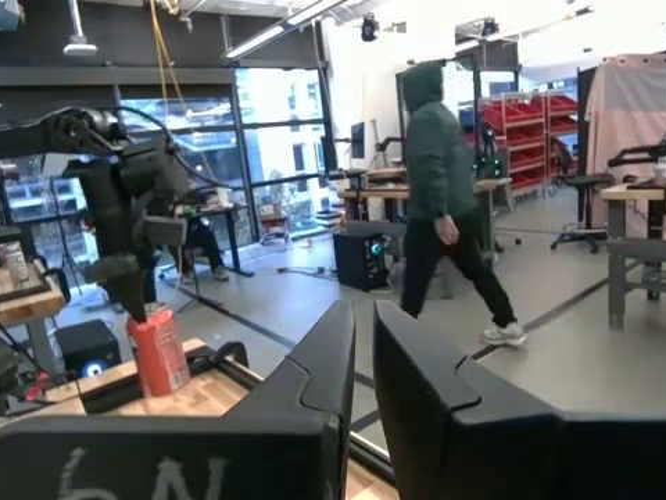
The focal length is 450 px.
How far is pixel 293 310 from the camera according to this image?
130.52 inches

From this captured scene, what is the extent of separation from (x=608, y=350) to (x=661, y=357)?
0.23 meters

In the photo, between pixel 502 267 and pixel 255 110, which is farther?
pixel 255 110

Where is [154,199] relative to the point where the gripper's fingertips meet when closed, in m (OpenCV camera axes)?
(-0.233, -0.082, 0.452)

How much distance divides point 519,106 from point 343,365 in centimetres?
513.6

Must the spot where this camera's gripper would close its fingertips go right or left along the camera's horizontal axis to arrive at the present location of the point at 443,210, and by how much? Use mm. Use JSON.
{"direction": "right", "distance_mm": 503}

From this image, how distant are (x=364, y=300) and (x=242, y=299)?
3.285 feet

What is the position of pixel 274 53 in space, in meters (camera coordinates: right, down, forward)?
(-0.633, -2.100, 4.798)

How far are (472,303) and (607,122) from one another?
1730 mm

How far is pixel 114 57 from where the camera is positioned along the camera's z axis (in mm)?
4107

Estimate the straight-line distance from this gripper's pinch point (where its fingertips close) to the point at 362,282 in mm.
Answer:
3518

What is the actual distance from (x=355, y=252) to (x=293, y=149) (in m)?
1.93

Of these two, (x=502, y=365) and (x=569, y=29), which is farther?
(x=569, y=29)

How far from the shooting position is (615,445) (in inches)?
1.41

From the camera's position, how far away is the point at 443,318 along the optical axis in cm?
298.7

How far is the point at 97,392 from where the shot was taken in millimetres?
715

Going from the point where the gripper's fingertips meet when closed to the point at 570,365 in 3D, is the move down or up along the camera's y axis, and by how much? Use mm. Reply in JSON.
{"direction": "down", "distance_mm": 561}

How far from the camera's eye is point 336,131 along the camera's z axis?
5057 mm

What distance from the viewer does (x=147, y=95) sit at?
4.29 m

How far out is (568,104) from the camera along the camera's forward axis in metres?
4.79

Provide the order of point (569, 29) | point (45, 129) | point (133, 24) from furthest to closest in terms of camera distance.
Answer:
1. point (569, 29)
2. point (133, 24)
3. point (45, 129)

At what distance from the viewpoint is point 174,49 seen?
14.252 ft

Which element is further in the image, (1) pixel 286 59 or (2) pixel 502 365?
(1) pixel 286 59

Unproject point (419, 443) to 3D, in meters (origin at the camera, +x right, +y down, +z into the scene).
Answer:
(0.013, 0.030, 0.070)

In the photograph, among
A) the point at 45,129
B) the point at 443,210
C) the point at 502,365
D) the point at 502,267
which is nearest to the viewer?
the point at 45,129

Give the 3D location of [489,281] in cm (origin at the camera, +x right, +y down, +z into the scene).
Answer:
(83.3, 16.7, 242.2)

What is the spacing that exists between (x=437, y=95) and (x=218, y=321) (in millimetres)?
2119
